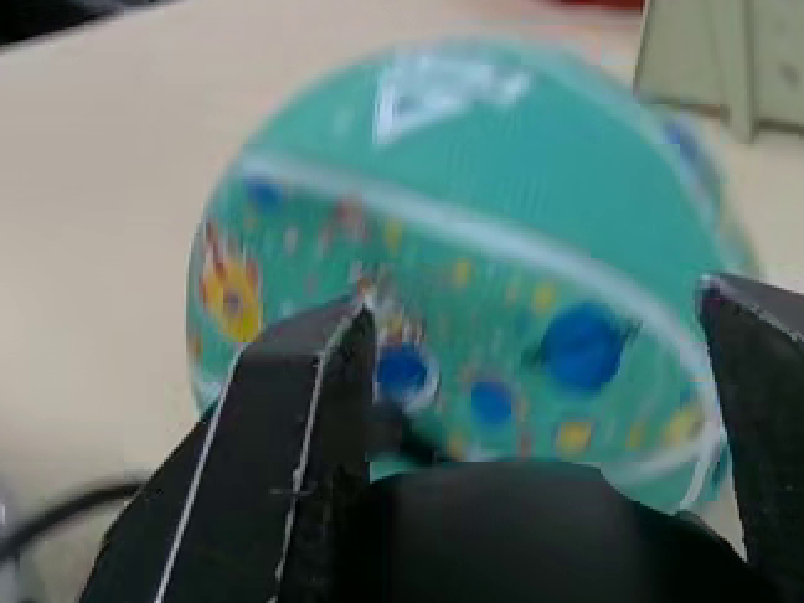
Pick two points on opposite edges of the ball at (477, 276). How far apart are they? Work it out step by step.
Actual size ≈ 11.1 cm
Endpoints: (440, 444), (529, 44)
Apparent size = √((529 − 440)² + (444 − 44)²) = 410 px
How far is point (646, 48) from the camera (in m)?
0.572
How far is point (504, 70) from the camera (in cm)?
25.7
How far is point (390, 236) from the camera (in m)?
0.233
